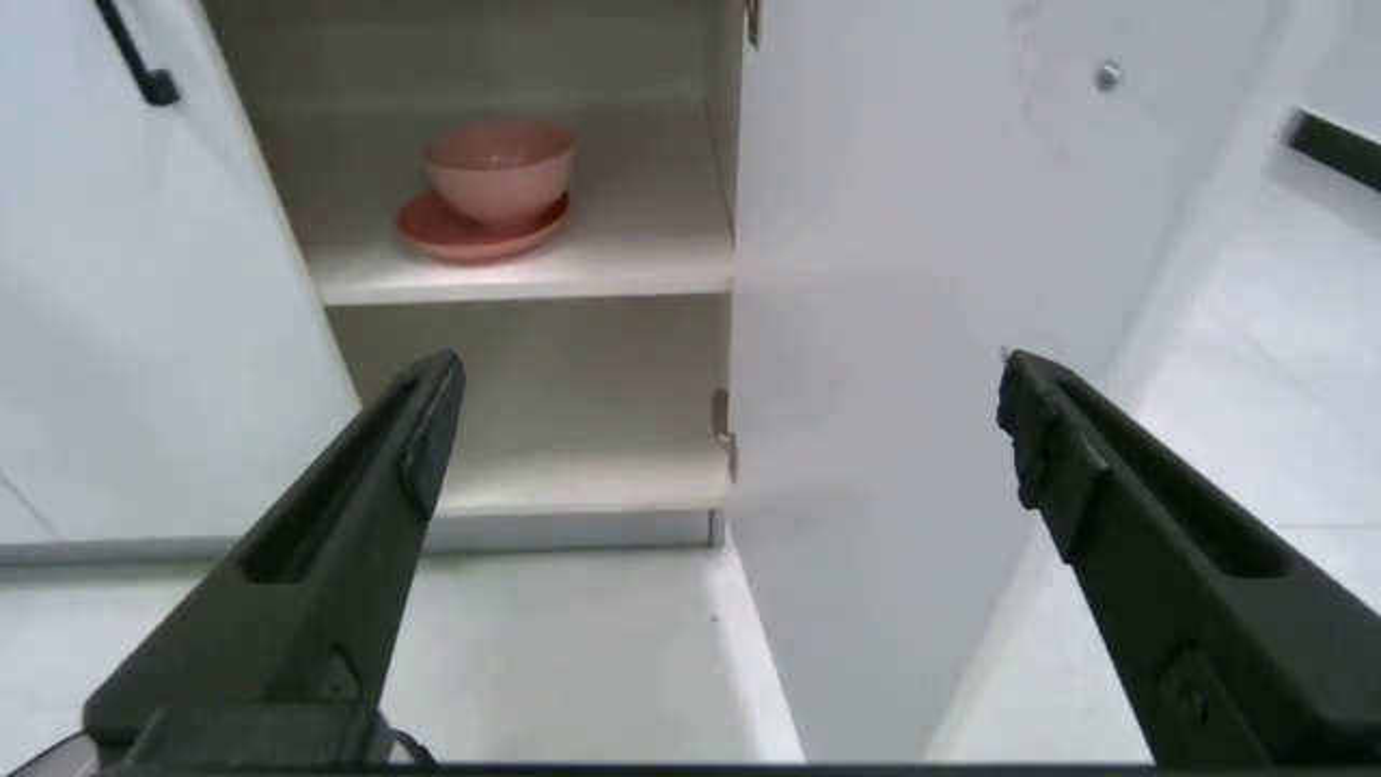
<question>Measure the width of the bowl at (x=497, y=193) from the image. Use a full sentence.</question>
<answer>The real width of the bowl at (x=497, y=193) is roughly 121 mm.</answer>
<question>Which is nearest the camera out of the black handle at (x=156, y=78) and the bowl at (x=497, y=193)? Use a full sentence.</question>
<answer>Of the two, the black handle at (x=156, y=78) and the bowl at (x=497, y=193), the one nearest the camera is the black handle.</answer>
